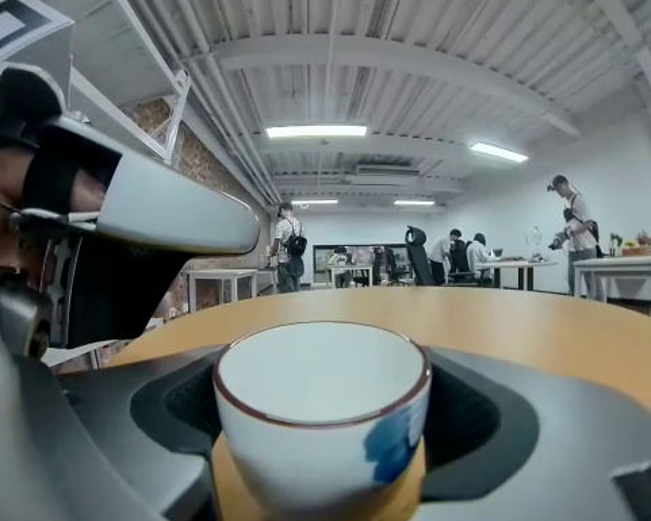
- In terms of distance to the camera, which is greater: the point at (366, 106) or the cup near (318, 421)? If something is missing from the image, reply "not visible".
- the point at (366, 106)
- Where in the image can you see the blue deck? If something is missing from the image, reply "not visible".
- not visible
